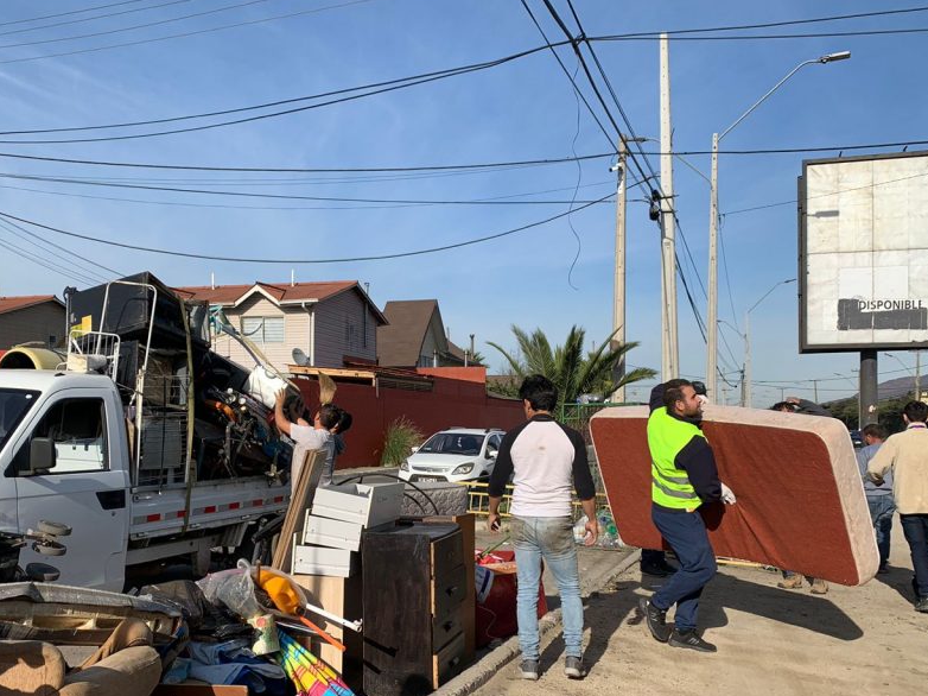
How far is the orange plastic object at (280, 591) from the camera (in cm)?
507.4
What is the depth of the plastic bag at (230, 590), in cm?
508.2
